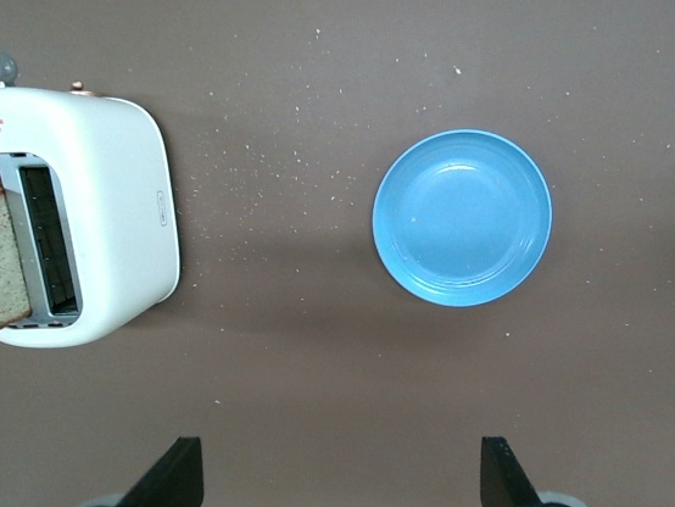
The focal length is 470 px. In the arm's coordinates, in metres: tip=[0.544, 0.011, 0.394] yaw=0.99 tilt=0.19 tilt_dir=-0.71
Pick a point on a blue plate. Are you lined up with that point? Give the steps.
Blue plate: at (462, 215)
Spot straight below the gripper: (372, 230)
Error right in the image ≈ 0.102 m
Error up in the image ≈ 0.013 m
Image right, in the arm's axes = (cos(yaw), sin(yaw)) = (cos(0.99), sin(0.99)) = (0.549, 0.836)
Image up, in the arm's axes = (-sin(yaw), cos(yaw)) = (-0.836, 0.549)
Move = error right × image right + error up × image up = 0.102 × (0.549, 0.836) + 0.013 × (-0.836, 0.549) = (0.045, 0.092) m
New position = tip + move = (0.544, 0.011) + (0.045, 0.092) = (0.589, 0.103) m
Length of the move = √(0.045² + 0.092²) = 0.102 m
Lined up (within 0.02 m)? 0.102 ≥ 0.02, so no
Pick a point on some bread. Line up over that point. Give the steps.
Bread: at (5, 305)
Spot straight below the gripper: (372, 230)
Error right in the image ≈ -0.297 m
Error up in the image ≈ -0.023 m
Image right, in the arm's axes = (cos(yaw), sin(yaw)) = (cos(0.99), sin(0.99)) = (0.549, 0.836)
Image up, in the arm's axes = (-sin(yaw), cos(yaw)) = (-0.836, 0.549)
Move = error right × image right + error up × image up = -0.297 × (0.549, 0.836) + (-0.023) × (-0.836, 0.549) = (-0.144, -0.261) m
New position = tip + move = (0.544, 0.011) + (-0.144, -0.261) = (0.400, -0.250) m
Length of the move = √((-0.144)² + (-0.261)²) = 0.298 m
Lined up to begin with (within 0.02 m)? 0.298 ≥ 0.02, so no
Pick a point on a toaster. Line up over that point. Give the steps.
Toaster: at (78, 160)
Spot straight below the gripper: (372, 230)
Error right in the image ≈ -0.233 m
Error up in the image ≈ 0.091 m
Image right, in the arm's axes = (cos(yaw), sin(yaw)) = (cos(0.99), sin(0.99)) = (0.549, 0.836)
Image up, in the arm's axes = (-sin(yaw), cos(yaw)) = (-0.836, 0.549)
Move = error right × image right + error up × image up = -0.233 × (0.549, 0.836) + 0.091 × (-0.836, 0.549) = (-0.204, -0.145) m
New position = tip + move = (0.544, 0.011) + (-0.204, -0.145) = (0.340, -0.134) m
Length of the move = √((-0.204)² + (-0.145)²) = 0.250 m
Lined up to begin with (within 0.02 m)? 0.250 ≥ 0.02, so no
